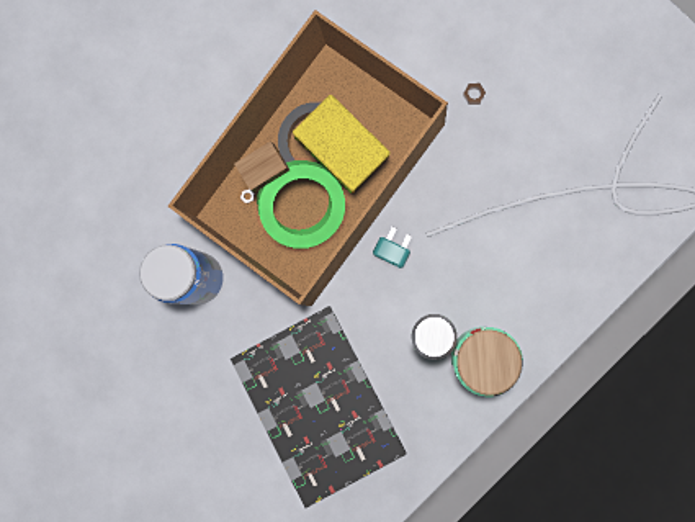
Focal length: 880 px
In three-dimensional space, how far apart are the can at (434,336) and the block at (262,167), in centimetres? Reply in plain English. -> The can at (434,336) and the block at (262,167) are 29.2 cm apart.
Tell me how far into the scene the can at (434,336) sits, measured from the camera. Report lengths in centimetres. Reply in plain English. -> The camera is separated from the can at (434,336) by 101.8 cm.
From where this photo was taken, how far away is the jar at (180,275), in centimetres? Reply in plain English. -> The distance between the camera and the jar at (180,275) comes out to 103.3 cm.
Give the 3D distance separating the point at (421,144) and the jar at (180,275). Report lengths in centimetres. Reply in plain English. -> The estimated distance from the jar at (180,275) to the point at (421,144) is 33.1 cm.
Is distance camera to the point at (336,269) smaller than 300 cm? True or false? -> true
